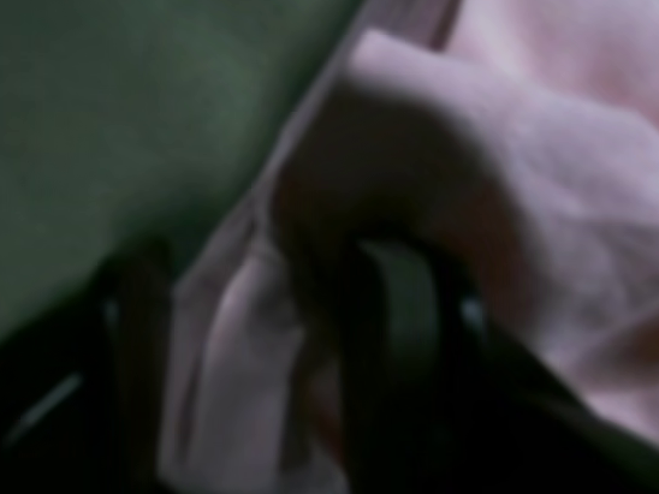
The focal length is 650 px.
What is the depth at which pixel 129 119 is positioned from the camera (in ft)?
0.375

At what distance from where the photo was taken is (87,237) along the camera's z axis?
109mm

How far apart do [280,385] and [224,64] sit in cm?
6.0

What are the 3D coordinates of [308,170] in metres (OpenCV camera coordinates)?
(-0.004, -0.013, 0.115)

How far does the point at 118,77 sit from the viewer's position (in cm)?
11.4

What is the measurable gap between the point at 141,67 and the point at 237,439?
0.067m

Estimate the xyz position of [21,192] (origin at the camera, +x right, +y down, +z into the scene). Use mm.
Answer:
(-51, -9, 104)

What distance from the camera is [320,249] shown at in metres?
0.116

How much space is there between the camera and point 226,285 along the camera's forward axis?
10.9cm

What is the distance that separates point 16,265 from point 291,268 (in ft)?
0.150

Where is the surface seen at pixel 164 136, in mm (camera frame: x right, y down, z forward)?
(-30, -19, 117)

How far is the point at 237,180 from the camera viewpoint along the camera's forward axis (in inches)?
4.71

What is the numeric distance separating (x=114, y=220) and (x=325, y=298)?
39 mm

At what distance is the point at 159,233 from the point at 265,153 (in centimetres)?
2.5

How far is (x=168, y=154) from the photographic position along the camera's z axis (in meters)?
0.117

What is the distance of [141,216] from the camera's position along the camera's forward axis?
0.372ft

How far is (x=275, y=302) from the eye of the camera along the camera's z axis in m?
0.111
